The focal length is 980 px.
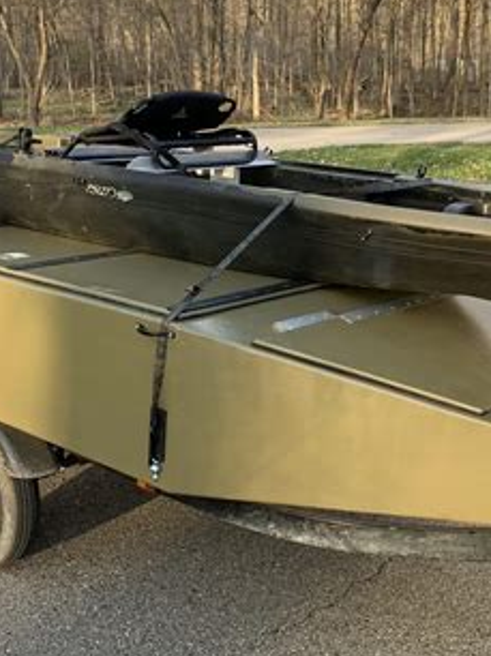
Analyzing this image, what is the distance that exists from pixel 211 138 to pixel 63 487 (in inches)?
64.7

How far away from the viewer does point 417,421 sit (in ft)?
7.86

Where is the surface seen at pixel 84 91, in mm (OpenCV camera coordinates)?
(-8367, -12315, 50415)

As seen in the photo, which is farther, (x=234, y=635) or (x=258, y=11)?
(x=258, y=11)

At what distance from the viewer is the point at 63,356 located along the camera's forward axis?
3.01m

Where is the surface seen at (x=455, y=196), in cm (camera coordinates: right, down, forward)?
(80, -50, 368)

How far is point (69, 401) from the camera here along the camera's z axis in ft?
9.86

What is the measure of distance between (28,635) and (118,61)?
5232cm

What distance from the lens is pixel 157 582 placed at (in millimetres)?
3459

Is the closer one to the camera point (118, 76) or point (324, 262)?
point (324, 262)

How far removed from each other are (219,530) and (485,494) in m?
1.64

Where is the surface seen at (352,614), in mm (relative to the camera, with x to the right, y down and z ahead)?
(349, 917, 3285)

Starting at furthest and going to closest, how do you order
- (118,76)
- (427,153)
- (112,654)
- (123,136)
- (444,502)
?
(118,76) → (427,153) → (123,136) → (112,654) → (444,502)

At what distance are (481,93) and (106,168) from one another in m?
37.2

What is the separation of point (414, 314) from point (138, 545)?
56.1 inches

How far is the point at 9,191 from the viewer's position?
403cm

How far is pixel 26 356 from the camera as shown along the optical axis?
10.2 feet

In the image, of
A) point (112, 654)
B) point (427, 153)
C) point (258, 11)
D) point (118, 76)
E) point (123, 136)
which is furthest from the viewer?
point (118, 76)

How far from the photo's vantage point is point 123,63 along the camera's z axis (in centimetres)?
5371

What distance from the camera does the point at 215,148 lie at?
14.6ft

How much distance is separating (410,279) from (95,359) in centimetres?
95

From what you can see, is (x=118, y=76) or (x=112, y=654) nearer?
(x=112, y=654)

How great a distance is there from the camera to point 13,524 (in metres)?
3.41
